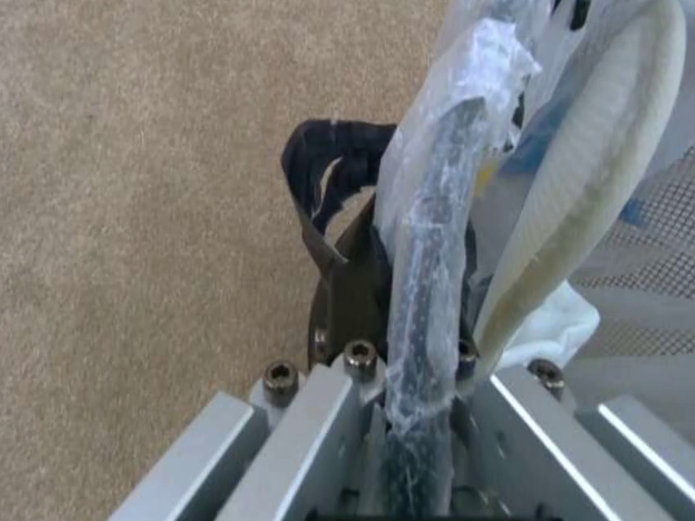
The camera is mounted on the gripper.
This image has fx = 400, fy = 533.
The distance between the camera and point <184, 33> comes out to 17 in.
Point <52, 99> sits 15 in from the camera.
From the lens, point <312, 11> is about 19 in away.
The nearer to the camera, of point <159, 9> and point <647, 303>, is point <647, 303>.
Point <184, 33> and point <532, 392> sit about 18 in from each other.
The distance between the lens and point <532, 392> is 3 in.
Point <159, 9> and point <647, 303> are 19 in apart.
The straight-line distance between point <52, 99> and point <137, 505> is 17 in.
